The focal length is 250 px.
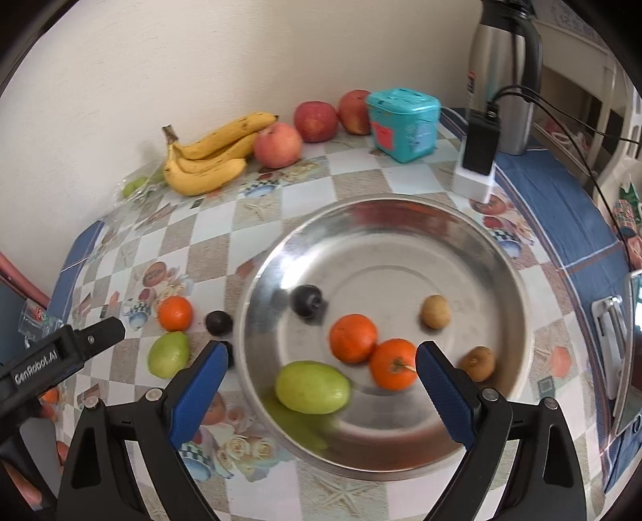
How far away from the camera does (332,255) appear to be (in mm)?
237

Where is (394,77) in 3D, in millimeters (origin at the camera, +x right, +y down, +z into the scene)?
(139, -369, 332)

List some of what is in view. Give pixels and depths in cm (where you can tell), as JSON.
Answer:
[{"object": "charger block", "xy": [478, 160], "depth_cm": 20.8}, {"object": "round steel bowl", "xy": [401, 217], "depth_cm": 22.3}, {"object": "green mango", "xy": [313, 387], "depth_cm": 14.8}, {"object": "teal box", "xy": [403, 122], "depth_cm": 23.9}, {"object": "steel kettle", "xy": [504, 76]}, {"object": "dark plum", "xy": [306, 299], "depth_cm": 19.9}]

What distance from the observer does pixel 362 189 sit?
0.279 metres

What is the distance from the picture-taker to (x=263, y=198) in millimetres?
310

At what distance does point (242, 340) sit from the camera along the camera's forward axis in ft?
0.591

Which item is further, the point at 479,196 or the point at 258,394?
the point at 479,196

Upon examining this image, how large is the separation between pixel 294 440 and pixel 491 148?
1.030 ft

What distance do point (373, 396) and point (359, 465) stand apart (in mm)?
57

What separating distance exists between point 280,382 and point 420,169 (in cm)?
29.4

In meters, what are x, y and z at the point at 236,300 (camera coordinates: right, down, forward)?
(-0.084, 0.025, 0.239)

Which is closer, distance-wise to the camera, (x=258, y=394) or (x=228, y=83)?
(x=258, y=394)

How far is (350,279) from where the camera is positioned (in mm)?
223

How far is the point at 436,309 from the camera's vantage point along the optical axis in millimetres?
169

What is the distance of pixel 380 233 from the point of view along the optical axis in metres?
0.235

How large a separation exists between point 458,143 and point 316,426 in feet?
1.357

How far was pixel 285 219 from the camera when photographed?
280 millimetres

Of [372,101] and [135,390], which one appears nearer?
[135,390]
